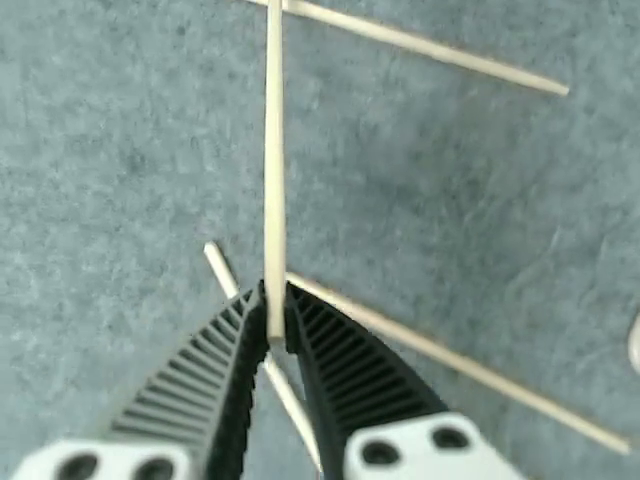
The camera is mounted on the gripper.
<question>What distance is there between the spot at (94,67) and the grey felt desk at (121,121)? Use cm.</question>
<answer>My estimate is 2.9 cm.</answer>
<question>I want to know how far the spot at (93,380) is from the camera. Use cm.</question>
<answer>The camera is 21.3 cm from the spot at (93,380).</answer>
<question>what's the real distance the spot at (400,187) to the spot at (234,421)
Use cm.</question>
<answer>Approximately 15.8 cm.</answer>
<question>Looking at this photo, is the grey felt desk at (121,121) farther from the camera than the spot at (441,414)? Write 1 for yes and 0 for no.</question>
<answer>1</answer>
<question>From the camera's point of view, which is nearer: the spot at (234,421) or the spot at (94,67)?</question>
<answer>It looks like the spot at (234,421) is nearer.</answer>
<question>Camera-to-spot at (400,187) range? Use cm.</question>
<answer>Around 22.2 cm.</answer>
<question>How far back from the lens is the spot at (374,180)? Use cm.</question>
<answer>Close to 22.2 cm.</answer>
